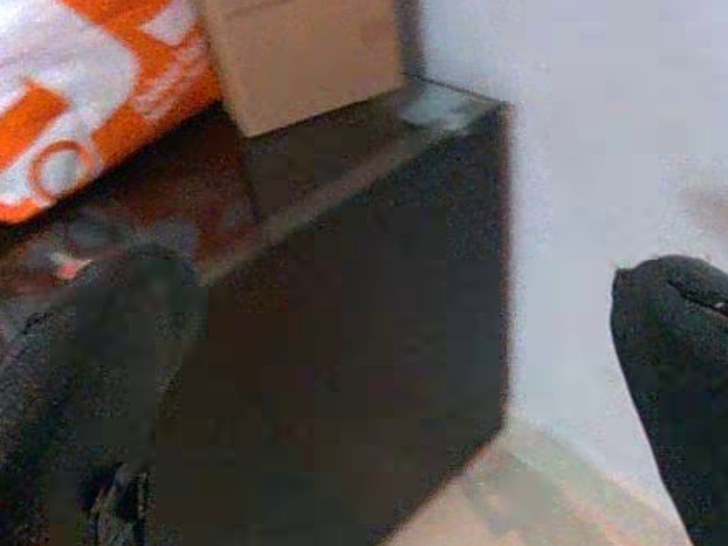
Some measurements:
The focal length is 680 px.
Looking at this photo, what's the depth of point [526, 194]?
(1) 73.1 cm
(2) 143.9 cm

1

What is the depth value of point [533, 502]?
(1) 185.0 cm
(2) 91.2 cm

2

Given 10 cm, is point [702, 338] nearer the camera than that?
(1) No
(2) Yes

2

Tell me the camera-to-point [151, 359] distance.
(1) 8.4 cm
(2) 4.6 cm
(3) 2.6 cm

1

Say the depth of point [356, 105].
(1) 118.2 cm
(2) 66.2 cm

2

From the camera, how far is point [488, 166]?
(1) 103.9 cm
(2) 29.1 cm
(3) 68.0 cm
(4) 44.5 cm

3

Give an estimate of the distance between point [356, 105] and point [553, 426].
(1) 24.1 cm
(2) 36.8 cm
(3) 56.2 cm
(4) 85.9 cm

3

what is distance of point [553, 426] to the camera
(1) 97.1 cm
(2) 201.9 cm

1

